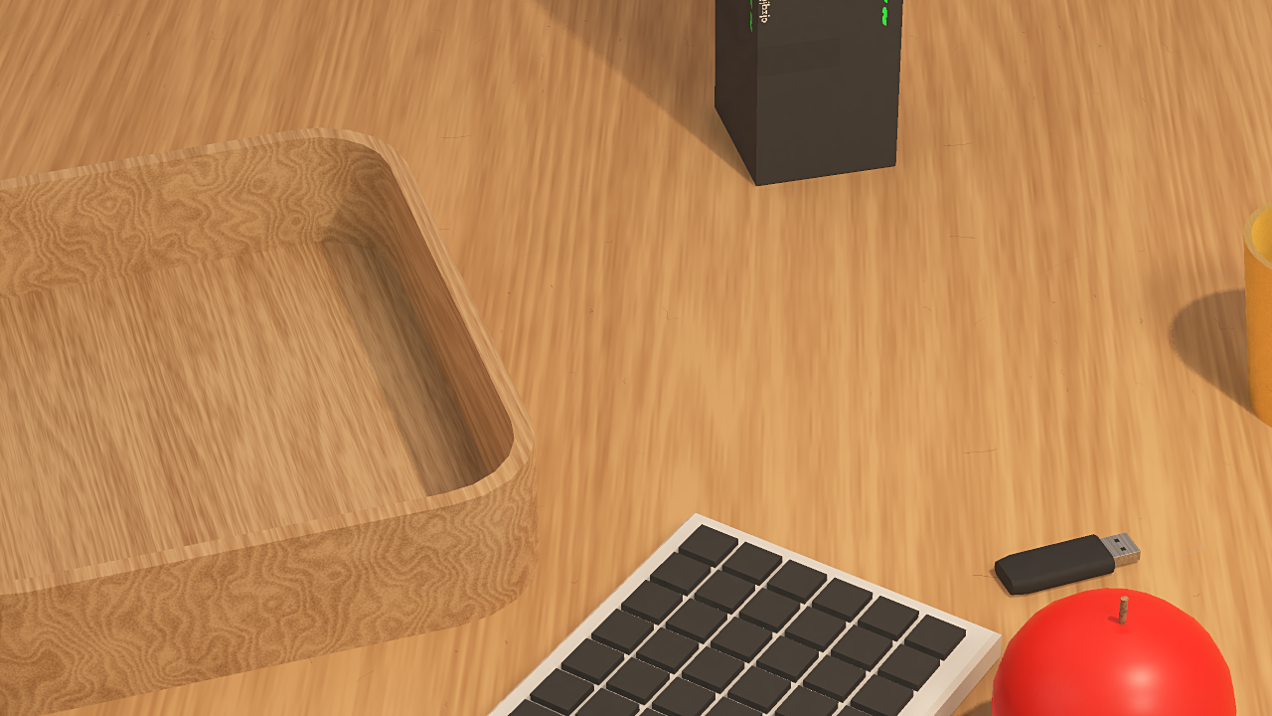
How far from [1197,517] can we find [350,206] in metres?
0.386

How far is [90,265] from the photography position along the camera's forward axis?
50.05 inches

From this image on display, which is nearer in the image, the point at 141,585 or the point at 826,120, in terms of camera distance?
the point at 141,585

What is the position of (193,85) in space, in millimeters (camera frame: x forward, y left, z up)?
(1416, 208, 128)

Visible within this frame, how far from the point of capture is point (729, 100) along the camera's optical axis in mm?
1360

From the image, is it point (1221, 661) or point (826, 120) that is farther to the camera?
point (826, 120)

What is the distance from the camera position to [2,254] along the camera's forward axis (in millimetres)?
1255

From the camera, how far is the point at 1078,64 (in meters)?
1.421

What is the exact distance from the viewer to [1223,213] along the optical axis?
1314mm

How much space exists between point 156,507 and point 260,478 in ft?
0.138

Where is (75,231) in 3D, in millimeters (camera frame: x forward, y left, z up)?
(1260, 235, 53)

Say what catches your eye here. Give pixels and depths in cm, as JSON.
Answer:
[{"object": "USB stick", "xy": [1064, 563], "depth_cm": 110.9}]

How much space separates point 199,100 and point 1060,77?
0.403m

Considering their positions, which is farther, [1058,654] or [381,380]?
[381,380]

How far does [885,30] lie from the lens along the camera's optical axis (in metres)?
1.306

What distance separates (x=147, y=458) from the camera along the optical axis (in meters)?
1.176

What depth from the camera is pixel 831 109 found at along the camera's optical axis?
1322 mm

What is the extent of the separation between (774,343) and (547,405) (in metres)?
0.101
